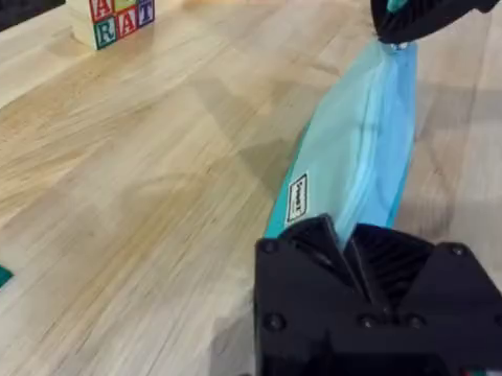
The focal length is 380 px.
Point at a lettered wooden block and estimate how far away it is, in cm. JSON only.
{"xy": [107, 20], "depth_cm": 37.1}
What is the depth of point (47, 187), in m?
0.272
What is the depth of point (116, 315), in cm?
22.5
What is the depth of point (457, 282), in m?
0.116
